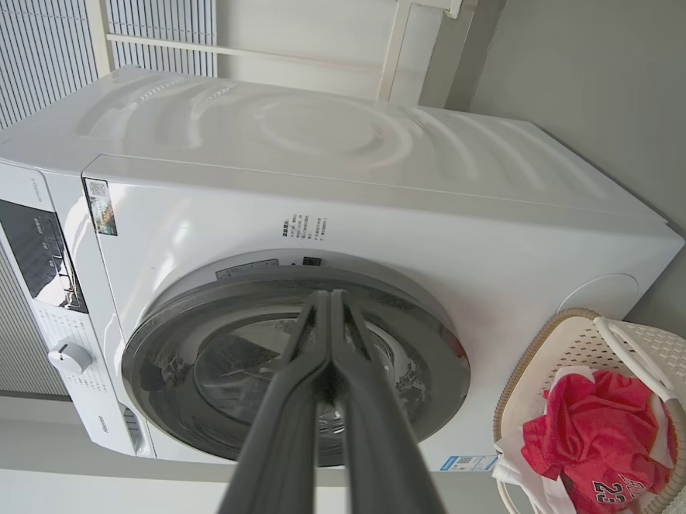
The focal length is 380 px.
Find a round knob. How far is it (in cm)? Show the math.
Location: (68, 356)
Endpoints: (51, 349), (87, 367)
Size in the image = √((87 - 51)² + (367 - 349)²) = 40 px
Physical size ≈ 5.2 cm
Distance = focal length · physical size / size in the image = 380 · 5.2 / 40 = 49.4 cm
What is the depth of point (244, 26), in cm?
113.1
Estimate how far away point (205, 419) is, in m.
0.599
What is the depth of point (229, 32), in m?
1.140
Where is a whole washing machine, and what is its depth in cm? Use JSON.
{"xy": [199, 197], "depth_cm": 39.0}
